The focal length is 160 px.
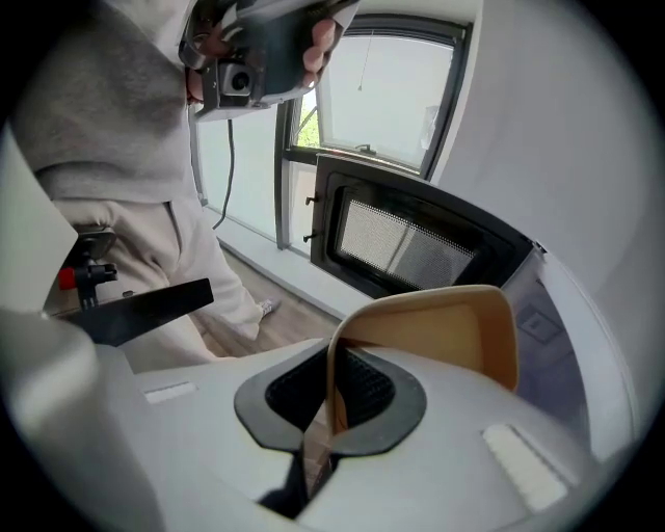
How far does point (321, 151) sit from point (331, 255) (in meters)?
0.906

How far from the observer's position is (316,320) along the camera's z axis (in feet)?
3.285

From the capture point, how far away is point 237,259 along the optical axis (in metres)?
1.322

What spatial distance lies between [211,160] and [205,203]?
73.6 centimetres

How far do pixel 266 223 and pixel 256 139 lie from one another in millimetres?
742

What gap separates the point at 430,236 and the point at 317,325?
0.925 metres

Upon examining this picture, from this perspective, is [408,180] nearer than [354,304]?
Yes

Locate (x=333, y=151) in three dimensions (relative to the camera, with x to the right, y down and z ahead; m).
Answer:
(-0.013, -0.756, 0.934)

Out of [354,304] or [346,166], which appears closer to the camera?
[346,166]

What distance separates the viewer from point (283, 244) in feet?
4.396

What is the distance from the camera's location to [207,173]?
1526 millimetres

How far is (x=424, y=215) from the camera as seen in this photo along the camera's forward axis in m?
0.195

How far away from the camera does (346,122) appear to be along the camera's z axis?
84.4 centimetres

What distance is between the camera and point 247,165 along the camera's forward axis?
44.76 inches

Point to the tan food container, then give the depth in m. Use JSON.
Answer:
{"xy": [457, 339], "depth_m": 0.126}

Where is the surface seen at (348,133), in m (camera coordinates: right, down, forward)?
(0.094, -0.888, 0.899)

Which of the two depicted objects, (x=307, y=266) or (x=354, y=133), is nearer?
(x=354, y=133)

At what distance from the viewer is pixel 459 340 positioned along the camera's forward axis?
127 millimetres
